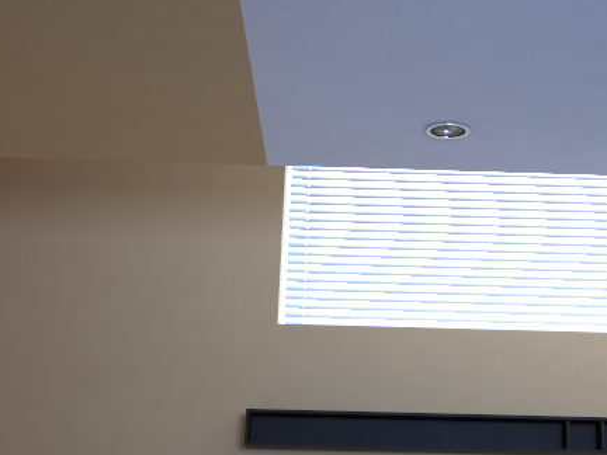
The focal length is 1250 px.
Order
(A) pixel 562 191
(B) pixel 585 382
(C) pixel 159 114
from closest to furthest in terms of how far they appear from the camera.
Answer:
1. (C) pixel 159 114
2. (B) pixel 585 382
3. (A) pixel 562 191

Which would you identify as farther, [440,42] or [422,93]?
[422,93]

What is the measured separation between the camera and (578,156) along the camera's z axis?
6.15 meters

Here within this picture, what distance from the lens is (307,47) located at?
5021mm

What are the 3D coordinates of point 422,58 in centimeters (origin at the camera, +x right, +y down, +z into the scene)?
(49, -70, 507)

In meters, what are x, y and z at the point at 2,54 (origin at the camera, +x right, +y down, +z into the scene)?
(-1.25, -0.72, 5.23)

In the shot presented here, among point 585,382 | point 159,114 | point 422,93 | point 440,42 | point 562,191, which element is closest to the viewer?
point 440,42

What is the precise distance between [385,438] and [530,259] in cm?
163

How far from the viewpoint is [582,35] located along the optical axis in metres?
4.79

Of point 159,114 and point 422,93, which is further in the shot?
point 159,114

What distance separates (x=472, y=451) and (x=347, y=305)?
4.42ft

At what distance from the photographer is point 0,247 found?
814 cm

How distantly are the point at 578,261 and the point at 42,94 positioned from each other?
13.6ft

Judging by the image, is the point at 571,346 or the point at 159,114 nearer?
the point at 159,114

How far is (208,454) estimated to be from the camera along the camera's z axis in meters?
7.75

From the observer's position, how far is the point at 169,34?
4967mm

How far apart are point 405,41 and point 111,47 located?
1.20m

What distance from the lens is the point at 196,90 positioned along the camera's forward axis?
5.53 meters

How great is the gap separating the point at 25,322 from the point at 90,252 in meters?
0.58

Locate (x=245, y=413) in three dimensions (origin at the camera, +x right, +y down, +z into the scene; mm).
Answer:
(-352, 1139, 7807)

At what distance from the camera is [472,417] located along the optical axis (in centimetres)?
757

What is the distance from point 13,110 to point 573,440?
3967mm

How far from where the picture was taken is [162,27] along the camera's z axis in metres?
4.91
